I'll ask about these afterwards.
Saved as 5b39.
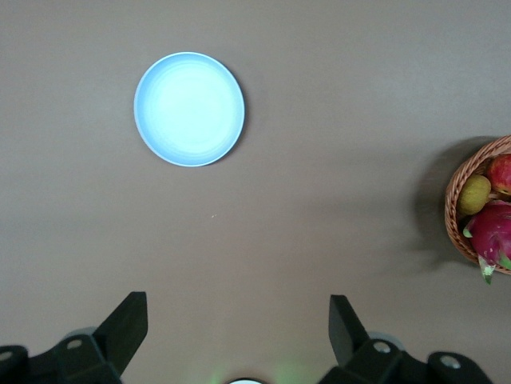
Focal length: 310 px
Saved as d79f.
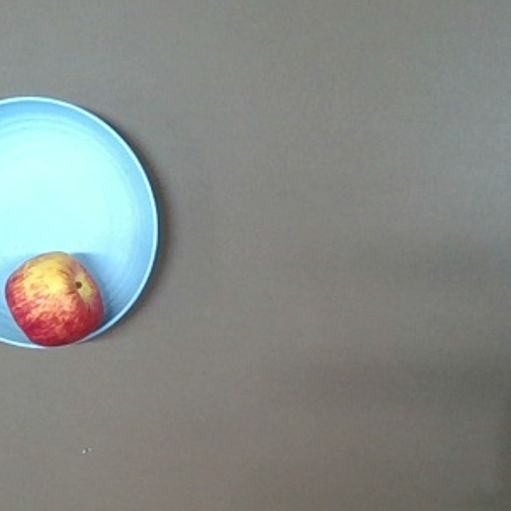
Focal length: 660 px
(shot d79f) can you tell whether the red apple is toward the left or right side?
left
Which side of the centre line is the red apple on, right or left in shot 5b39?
right
